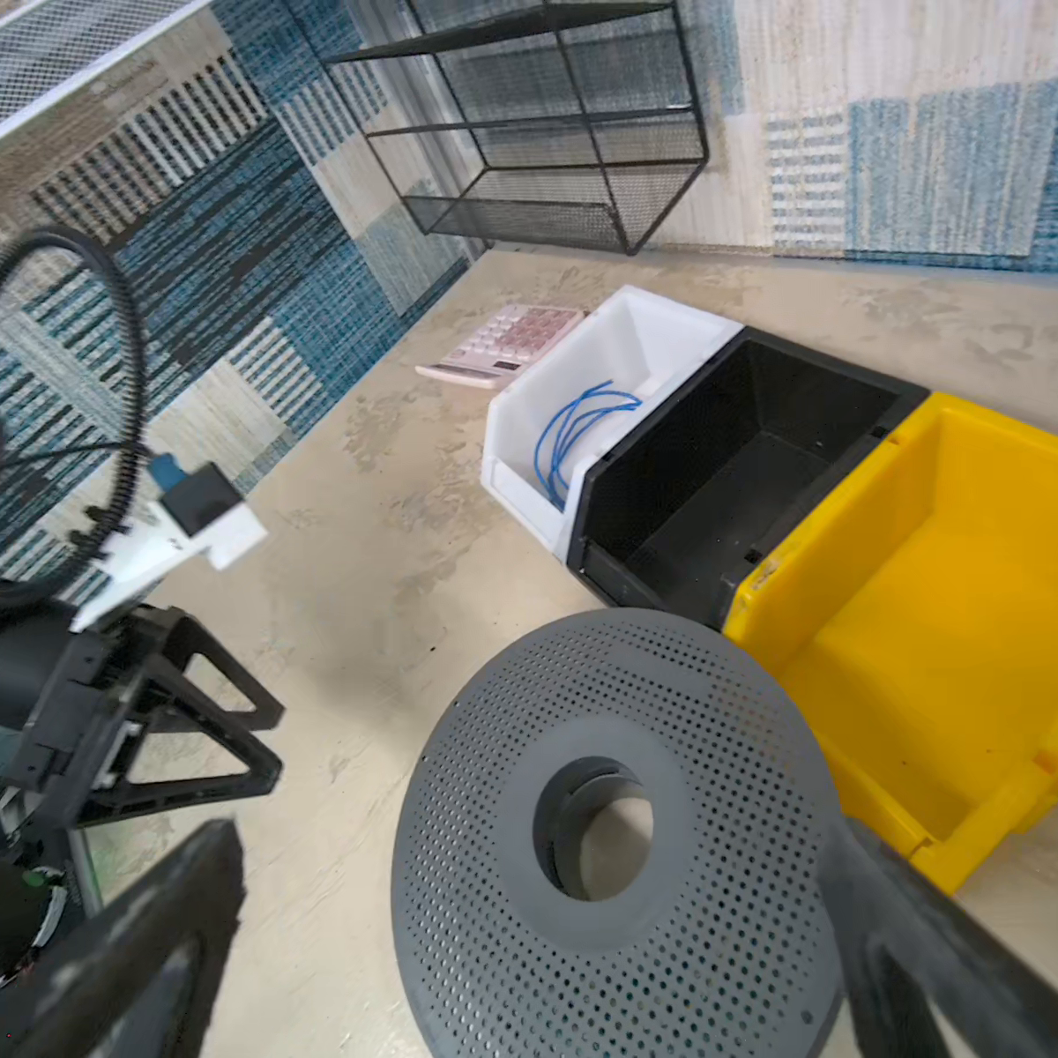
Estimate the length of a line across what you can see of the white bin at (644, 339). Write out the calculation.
Real size: about 18.5 cm
Edge pixels: (506, 509), (666, 299)
Apparent size = sqrt((666 - 506)^2 + (509 - 299)^2) = 264 px
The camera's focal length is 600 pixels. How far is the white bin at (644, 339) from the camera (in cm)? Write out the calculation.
Depth = focal length * real size / apparent size = 600 * 18.5 / 264 = 42.0 cm
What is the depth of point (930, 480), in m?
0.320
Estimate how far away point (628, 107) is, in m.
0.557
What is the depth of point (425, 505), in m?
0.542
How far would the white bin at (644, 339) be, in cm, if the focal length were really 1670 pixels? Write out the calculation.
Depth = focal length * real size / apparent size = 1670 * 18.5 / 264 = 117.0 cm
